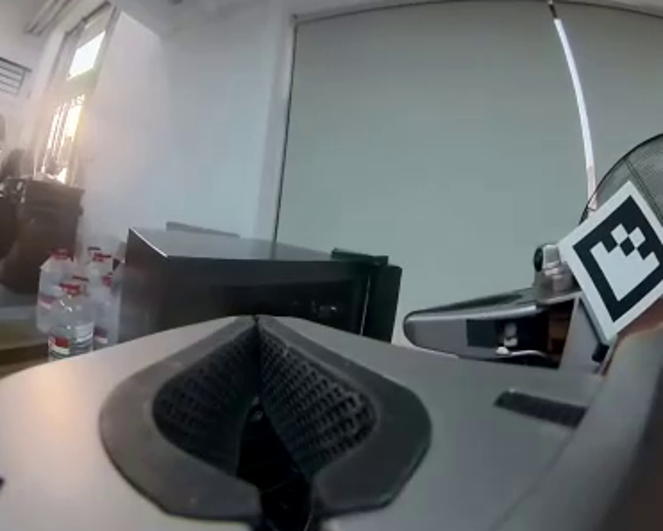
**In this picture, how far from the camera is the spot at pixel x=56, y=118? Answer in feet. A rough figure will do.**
8 feet.

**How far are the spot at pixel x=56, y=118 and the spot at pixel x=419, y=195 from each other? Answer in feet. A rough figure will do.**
18 feet.

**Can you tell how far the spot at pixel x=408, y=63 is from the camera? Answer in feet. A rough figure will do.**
5 feet.

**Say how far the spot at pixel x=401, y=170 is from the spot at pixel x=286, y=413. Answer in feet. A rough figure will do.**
5 feet.

